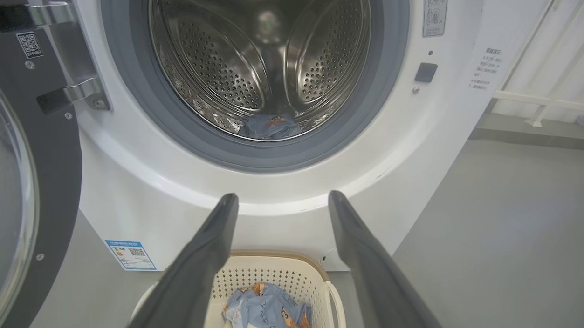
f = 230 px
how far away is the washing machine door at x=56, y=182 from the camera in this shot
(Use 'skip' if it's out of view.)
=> 21.7 centimeters
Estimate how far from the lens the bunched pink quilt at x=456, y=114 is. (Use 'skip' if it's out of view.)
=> skip
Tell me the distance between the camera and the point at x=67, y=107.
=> 21.9 centimeters
